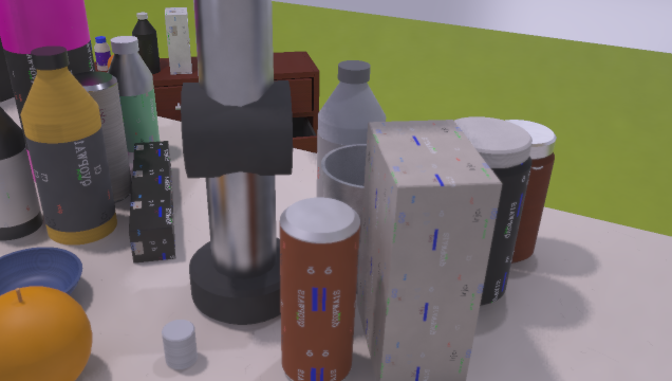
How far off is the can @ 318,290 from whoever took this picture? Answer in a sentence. The distance from the camera to the can @ 318,290 is 41.2 cm.
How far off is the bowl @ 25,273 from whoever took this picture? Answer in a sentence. The distance from the camera to the bowl @ 25,273 is 55.1 cm.
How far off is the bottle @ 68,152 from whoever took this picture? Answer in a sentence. The distance from the camera to the bottle @ 68,152 is 56.3 cm.
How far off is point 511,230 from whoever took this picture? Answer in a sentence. The distance from the camera to point 511,230 is 51.5 cm.
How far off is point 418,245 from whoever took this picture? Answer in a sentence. The distance from the camera to point 418,245 is 40.1 cm.
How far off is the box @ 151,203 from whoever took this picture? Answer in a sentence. The distance from the camera to the box @ 151,203 is 61.2 cm.
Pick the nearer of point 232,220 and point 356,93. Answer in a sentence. Comparing how far point 232,220 and point 356,93 are from the camera, the nearer is point 232,220.
